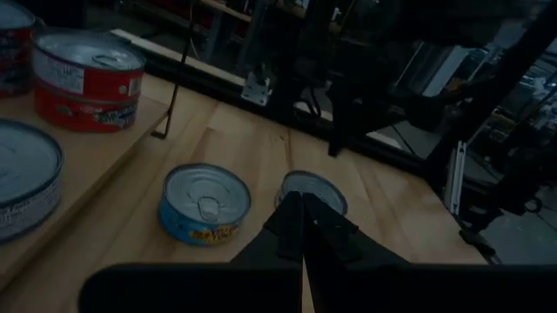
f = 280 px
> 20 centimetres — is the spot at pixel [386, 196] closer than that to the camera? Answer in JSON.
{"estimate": false}
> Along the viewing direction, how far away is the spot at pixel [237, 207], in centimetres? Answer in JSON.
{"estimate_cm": 27.4}
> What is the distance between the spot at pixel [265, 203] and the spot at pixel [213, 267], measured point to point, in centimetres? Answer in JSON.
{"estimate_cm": 31.2}
